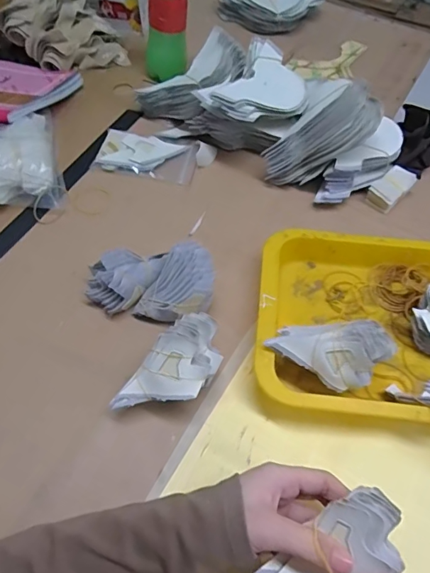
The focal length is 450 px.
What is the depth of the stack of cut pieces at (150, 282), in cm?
46.8
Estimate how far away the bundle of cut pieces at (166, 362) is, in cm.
40.2
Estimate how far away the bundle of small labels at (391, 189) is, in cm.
56.8
